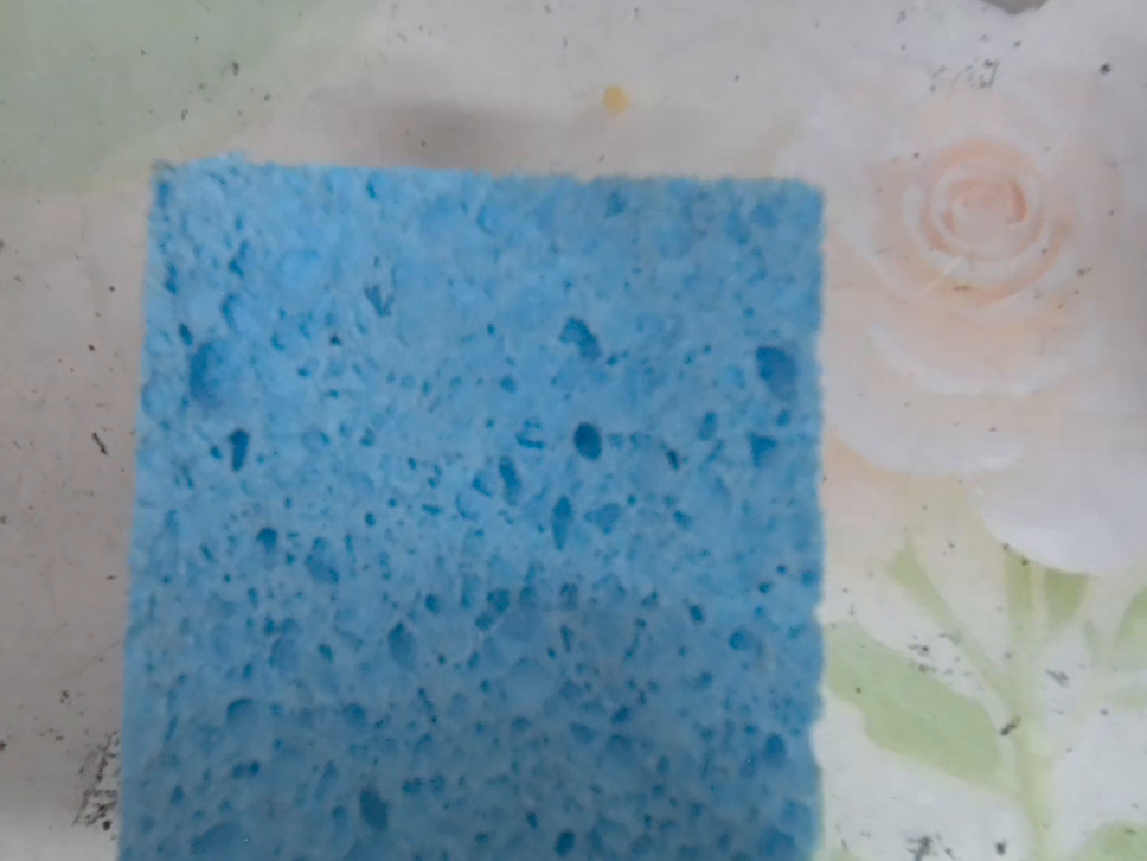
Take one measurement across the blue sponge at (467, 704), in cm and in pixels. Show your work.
Physical span ≈ 7.2 cm
Endpoints: (123, 690), (817, 720)
Span in pixels = √((817 - 123)² + (720 - 690)²) = 695 px
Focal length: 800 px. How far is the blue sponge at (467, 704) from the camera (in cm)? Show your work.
Distance = focal length · physical span / span in pixels = 800 · 7.2 / 695 = 8.3 cm
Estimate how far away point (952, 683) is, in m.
0.168
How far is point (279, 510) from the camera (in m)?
0.084
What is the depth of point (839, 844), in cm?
16.2
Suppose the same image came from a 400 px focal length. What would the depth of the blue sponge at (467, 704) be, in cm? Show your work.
Distance = focal length · physical span / span in pixels = 400 · 7.2 / 695 = 4.1 cm
